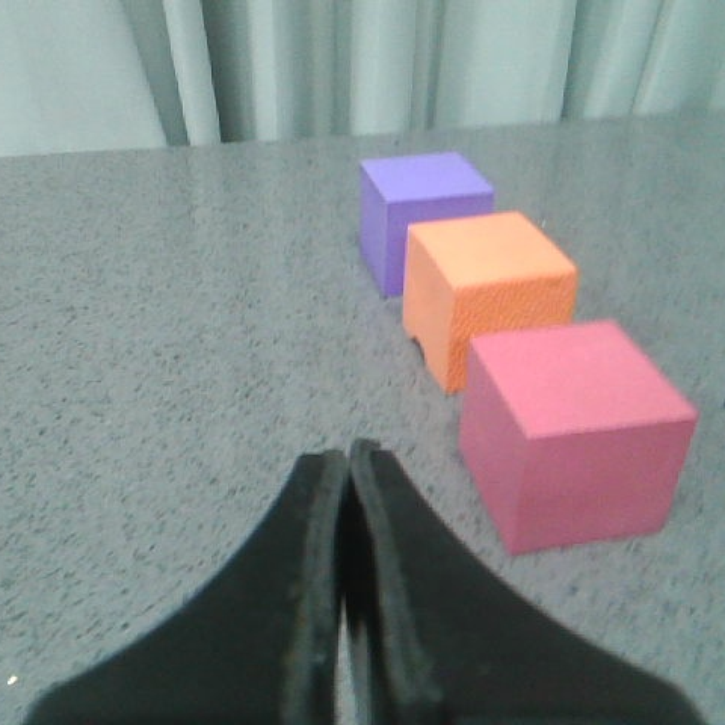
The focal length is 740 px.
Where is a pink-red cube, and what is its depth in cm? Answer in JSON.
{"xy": [576, 431], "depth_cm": 23.9}
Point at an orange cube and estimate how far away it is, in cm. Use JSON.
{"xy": [488, 272], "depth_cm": 32.3}
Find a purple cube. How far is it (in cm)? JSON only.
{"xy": [405, 189], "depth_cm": 39.9}
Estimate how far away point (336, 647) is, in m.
0.084
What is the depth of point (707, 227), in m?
0.489
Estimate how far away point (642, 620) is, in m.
0.248
